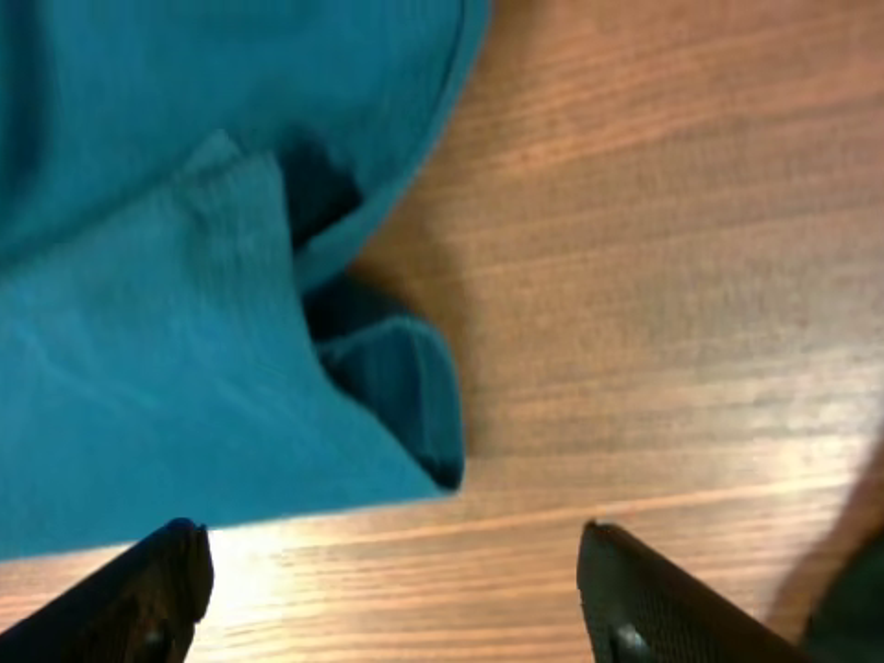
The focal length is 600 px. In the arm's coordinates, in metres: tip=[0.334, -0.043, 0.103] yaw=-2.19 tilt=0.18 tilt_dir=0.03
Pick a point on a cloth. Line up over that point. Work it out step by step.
Cloth: at (115, 168)
Spot straight below the gripper: (431, 350)
Gap right in the image ≈ -0.108 m
Gap up in the image ≈ 0.055 m
Image right, in the arm's axes = (cos(yaw), sin(yaw)) = (cos(-2.19), sin(-2.19)) = (-0.580, -0.814)
Image up, in the arm's axes = (-sin(yaw), cos(yaw)) = (0.814, -0.580)
Move = gap right × image right + gap up × image up = -0.108 × (-0.580, -0.814) + 0.055 × (0.814, -0.580) = (0.107, 0.056) m
New position = tip + move = (0.334, -0.043) + (0.107, 0.056) = (0.441, 0.013) m
Distance to move = √(0.107² + 0.056²) = 0.121 m
Lined up before moving (within 0.02 m)? 0.121 ≥ 0.02, so no
